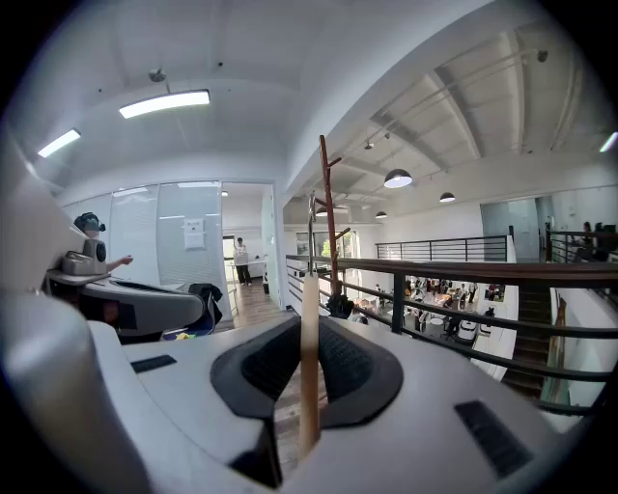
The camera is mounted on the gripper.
Give me the depth of the point at column 342, row 248.
(A) 6.9 m
(B) 3.4 m
A
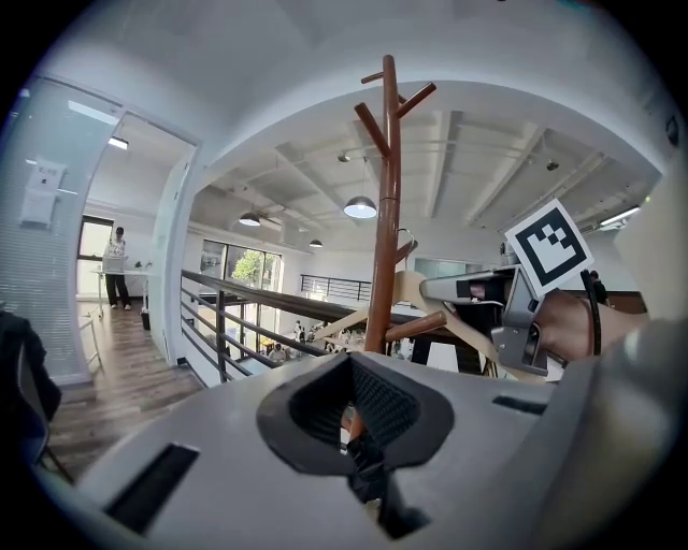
Give me the depth of the point at column 255, row 168.
(A) 1.5 m
(B) 12.3 m
(C) 3.1 m
(D) 6.2 m
C
